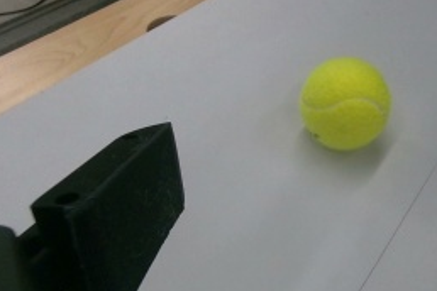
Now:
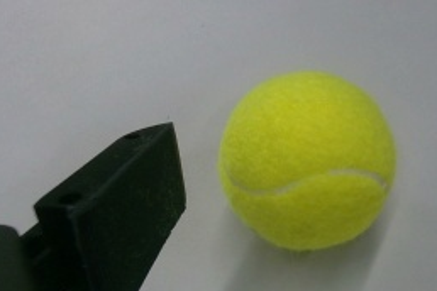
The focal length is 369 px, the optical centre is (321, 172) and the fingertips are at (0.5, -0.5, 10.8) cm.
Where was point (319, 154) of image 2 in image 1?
[351, 89]
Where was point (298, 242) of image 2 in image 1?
[338, 137]
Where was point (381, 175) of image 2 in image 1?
[381, 105]
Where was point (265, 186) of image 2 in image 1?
[324, 105]
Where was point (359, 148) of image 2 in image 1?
[370, 89]
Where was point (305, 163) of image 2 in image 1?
[343, 93]
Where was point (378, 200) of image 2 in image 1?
[379, 118]
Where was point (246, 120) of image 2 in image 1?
[317, 76]
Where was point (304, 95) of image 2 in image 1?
[344, 65]
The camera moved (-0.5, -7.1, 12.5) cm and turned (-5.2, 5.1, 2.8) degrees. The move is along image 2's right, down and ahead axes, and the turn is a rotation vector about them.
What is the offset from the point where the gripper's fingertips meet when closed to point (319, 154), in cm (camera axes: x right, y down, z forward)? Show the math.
In image 1: (351, 89)
Lens distortion: small
Without the rotation = (351, 89) rotated by (5.2, -5.1, -2.8) degrees = (313, 53)
Parallax in y = 53 - 154 = -101 px
Pixels from centre = 53 - 172 = -119 px
Depth = (focal length * move down - pixels from centre * move ahead) / parallax = (369 * (-7.1) - (-119) * 12.5) / (-101) = (-2619.9 - (-1487.5)) / (-101) = -1132.4 / (-101) = 11.2 cm
Right of the camera = (x - centre x) * depth / focal length = (319 - 321) * 11.2 / 369 = -0.1 cm
Down from the camera = (y - centre y) * depth / focal length = (154 - 172) * 11.2 / 369 = -0.5 cm
Offset = (right, down, depth) - fingertips = (-0.1, -0.5, 11.2) - (0.5, -0.5, 10.8) = (-0.6, 0.0, 0.4) cm
Would the fingertips close on that exact spot? yes
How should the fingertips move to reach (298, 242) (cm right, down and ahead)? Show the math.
In image 1: (338, 137)
Lens distortion: small
Without the rotation = (338, 137) rotated by (5.2, -5.1, -2.8) degrees = (303, 103)
Parallax in y = 103 - 242 = -139 px
Pixels from centre = 103 - 172 = -69 px
Depth = (focal length * move down - pixels from centre * move ahead) / parallax = (369 * (-7.1) - (-69) * 12.5) / (-139) = (-2619.9 - (-862.5)) / (-139) = -1757.4 / (-139) = 12.6 cm
Right of the camera = (x - centre x) * depth / focal length = (298 - 321) * 12.6 / 369 = -0.8 cm
Down from the camera = (y - centre y) * depth / focal length = (242 - 172) * 12.6 / 369 = 2.4 cm
Offset = (right, down, depth) - fingertips = (-0.8, 2.4, 12.6) - (0.5, -0.5, 10.8) = (-1.3, 2.9, 1.8) cm
Would the fingertips close on that exact spot? no
